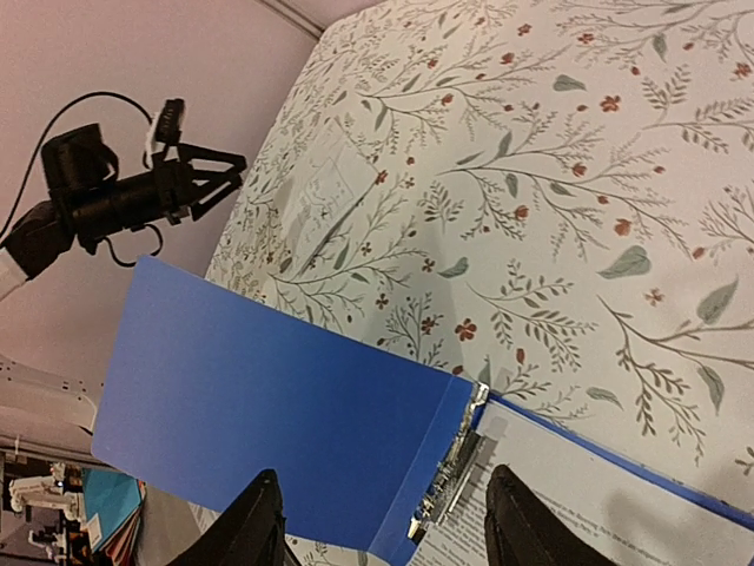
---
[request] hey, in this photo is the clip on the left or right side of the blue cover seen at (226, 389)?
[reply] right
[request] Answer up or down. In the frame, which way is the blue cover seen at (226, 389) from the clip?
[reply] up
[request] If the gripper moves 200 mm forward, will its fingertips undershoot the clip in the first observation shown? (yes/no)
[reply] no
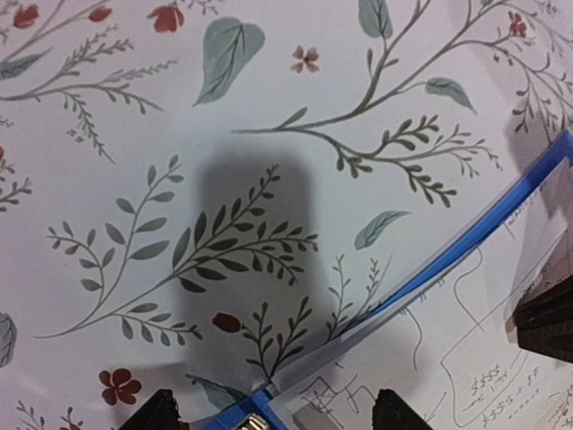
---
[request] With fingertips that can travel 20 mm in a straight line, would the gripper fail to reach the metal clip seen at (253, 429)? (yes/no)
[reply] yes
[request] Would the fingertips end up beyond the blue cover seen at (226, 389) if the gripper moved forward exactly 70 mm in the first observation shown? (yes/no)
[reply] no
